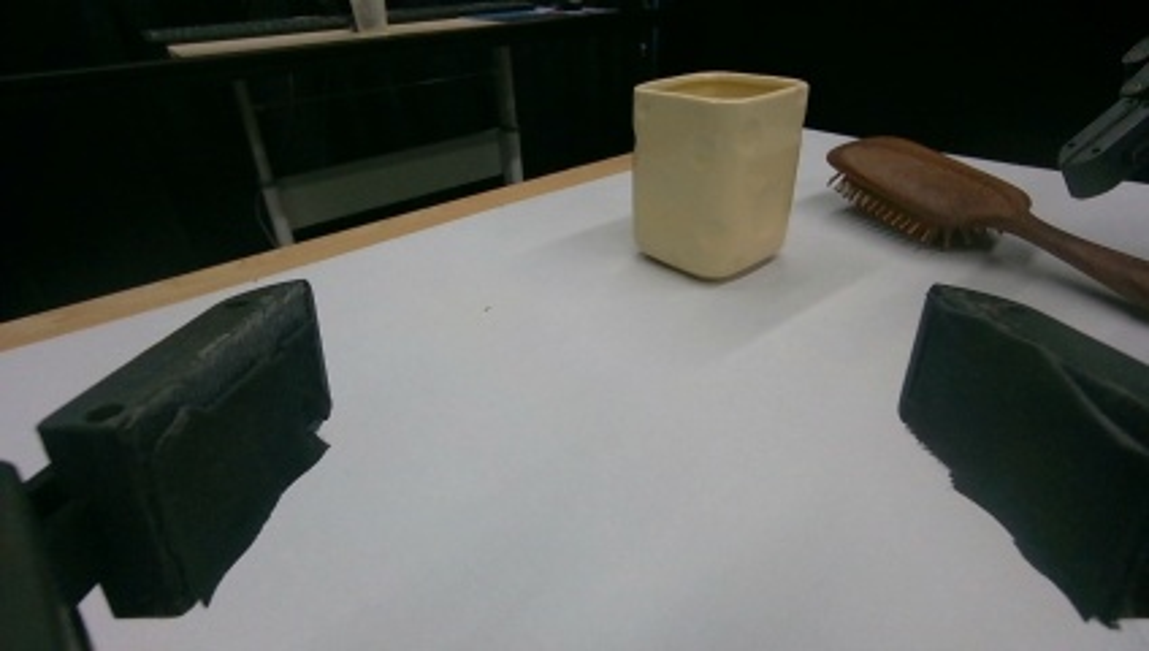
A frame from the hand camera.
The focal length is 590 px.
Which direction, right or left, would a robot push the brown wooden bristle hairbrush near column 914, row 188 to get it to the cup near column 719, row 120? left
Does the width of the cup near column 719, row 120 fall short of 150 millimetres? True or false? true
